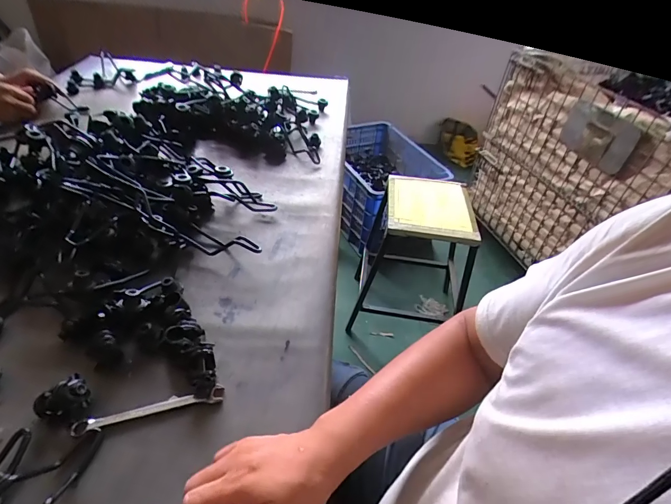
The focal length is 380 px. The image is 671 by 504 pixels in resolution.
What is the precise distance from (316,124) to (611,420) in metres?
0.974

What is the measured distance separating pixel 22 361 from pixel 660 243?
26.84 inches

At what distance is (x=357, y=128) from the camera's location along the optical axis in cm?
199.3

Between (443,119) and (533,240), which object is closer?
(533,240)

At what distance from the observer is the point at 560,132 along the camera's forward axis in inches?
52.17

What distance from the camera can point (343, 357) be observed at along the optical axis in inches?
54.95

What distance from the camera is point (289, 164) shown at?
913 mm

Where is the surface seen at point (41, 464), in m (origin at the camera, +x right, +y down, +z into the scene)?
(-0.310, 0.223, 0.403)

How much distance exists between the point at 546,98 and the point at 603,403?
1.459 meters

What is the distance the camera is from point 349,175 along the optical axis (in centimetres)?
165.7

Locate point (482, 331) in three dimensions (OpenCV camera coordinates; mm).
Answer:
(149, 81, 387)

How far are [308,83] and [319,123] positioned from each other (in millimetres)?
258

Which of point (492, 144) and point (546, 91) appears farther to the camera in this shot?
point (492, 144)

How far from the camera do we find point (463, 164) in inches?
99.22

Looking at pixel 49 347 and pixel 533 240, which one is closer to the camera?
pixel 49 347

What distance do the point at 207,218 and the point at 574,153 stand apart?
3.977 ft

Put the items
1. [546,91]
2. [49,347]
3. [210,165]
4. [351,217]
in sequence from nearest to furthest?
[49,347] < [210,165] < [546,91] < [351,217]

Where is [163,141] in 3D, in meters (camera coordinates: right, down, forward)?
(-0.346, -0.223, 0.771)

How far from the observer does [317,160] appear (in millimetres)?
899

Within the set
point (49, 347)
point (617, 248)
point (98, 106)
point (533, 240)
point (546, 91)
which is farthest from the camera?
point (533, 240)

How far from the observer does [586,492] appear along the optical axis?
21.5 centimetres

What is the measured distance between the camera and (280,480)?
31.6cm

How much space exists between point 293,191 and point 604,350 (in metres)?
0.674
